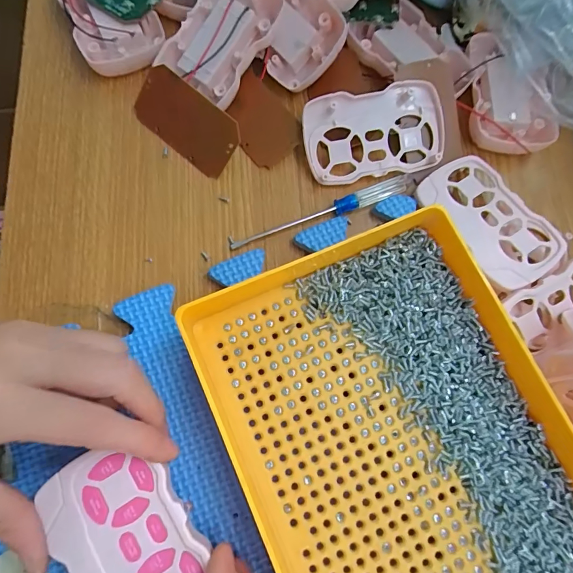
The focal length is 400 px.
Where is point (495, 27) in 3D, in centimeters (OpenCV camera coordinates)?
(14.1, -17.4, 26.6)

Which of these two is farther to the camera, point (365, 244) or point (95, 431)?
point (365, 244)

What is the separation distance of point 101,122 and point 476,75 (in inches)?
9.97

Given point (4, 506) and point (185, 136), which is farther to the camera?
point (185, 136)

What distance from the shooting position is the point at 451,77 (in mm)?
261

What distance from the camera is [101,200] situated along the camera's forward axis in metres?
0.248

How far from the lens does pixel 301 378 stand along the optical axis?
205 millimetres

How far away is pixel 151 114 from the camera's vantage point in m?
0.255

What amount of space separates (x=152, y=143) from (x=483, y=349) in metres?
0.233

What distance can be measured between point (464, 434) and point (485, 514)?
0.122ft

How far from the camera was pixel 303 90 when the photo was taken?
27.3 centimetres

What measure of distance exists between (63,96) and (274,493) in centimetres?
27.3

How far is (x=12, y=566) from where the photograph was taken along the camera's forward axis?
7.51 inches

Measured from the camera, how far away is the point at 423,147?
0.256m

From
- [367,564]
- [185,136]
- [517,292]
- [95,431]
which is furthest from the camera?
[185,136]

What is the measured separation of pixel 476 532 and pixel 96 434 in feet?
0.593

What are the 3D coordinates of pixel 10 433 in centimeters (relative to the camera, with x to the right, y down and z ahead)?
(-10.0, 5.3, 14.4)

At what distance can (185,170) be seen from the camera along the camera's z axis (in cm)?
25.4

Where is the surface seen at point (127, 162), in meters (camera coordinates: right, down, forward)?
(-0.102, -0.079, 0.254)

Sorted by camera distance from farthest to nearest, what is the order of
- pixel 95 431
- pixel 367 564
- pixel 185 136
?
pixel 185 136 > pixel 367 564 > pixel 95 431

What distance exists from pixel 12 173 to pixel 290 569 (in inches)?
10.67

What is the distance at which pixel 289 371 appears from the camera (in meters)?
0.205

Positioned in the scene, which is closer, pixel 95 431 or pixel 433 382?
pixel 95 431
